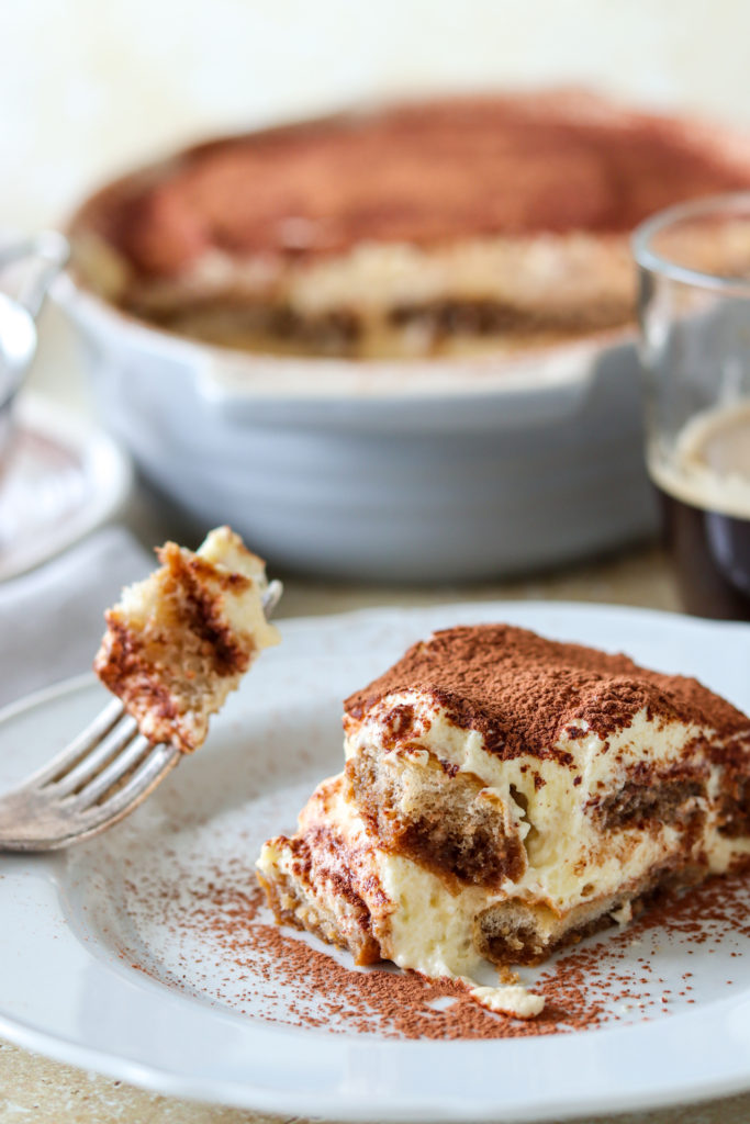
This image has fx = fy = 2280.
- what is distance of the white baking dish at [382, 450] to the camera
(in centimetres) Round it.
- 89 centimeters
